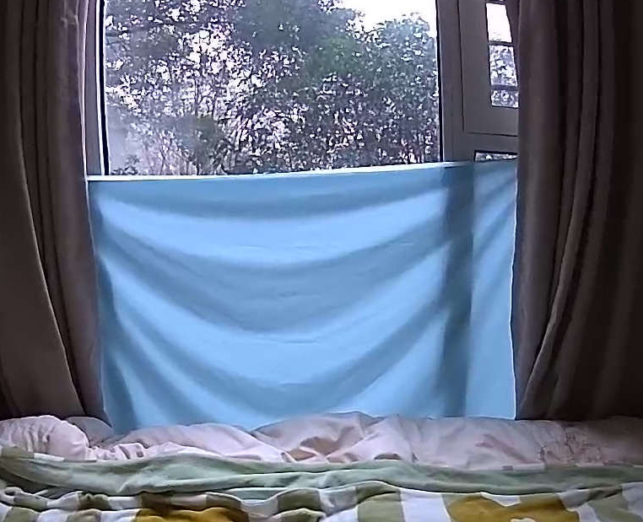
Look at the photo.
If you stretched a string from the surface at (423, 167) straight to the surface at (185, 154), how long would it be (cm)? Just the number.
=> 55.8
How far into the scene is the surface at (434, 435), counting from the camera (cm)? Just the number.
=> 95.8
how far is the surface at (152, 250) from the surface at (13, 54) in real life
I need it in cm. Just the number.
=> 63.4
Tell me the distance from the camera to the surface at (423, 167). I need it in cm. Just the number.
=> 113.5
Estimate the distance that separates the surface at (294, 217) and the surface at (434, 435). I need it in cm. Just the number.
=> 55.6
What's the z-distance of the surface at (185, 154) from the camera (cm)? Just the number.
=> 122.7
